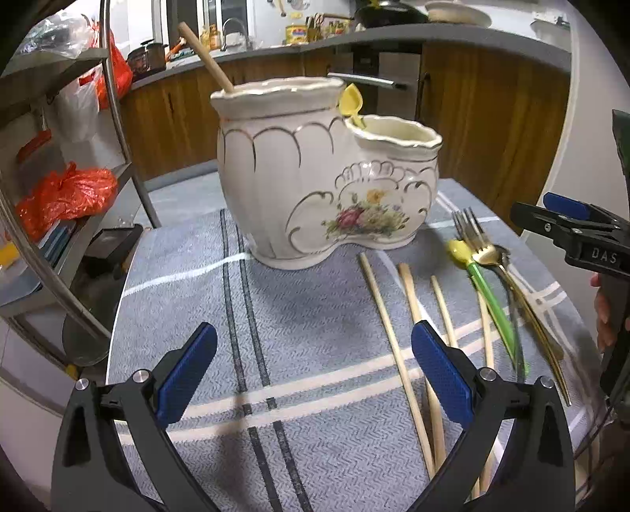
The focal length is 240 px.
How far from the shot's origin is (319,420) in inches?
4.37

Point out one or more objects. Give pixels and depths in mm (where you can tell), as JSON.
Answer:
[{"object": "cream two-pot ceramic utensil holder", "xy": [315, 169], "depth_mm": 127}, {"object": "metal shelf rack", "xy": [87, 242]}, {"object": "grey striped cloth", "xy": [276, 315], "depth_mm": 161}]

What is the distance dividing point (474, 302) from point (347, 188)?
13.3cm

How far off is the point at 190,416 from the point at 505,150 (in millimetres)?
570

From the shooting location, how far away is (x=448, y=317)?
15.1 centimetres

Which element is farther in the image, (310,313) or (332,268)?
(332,268)

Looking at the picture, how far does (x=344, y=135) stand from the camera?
0.433 feet

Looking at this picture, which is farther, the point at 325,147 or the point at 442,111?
the point at 442,111

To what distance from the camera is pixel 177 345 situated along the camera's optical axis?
141mm

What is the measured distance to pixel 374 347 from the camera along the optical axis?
14.2 centimetres

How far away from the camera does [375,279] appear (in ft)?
0.597

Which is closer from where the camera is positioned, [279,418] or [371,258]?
[279,418]

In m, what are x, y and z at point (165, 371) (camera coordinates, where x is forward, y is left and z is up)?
(0.067, 0.052, -0.040)

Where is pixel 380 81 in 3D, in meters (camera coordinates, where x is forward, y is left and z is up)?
(0.539, -0.197, 0.508)

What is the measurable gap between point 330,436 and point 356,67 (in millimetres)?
1003

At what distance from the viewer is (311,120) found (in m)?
0.113

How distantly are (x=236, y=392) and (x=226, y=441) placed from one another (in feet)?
0.106

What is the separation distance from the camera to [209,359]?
9.9 centimetres
